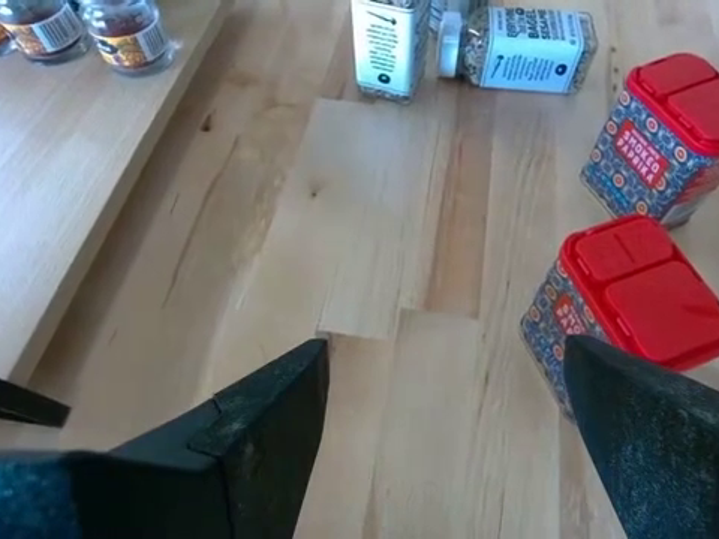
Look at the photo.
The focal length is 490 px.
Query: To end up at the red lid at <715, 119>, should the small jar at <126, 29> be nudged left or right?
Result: right
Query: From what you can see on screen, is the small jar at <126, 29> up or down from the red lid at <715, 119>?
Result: up
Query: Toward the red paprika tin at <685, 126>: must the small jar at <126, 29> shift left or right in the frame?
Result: right
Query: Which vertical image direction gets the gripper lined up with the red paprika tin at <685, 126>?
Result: up
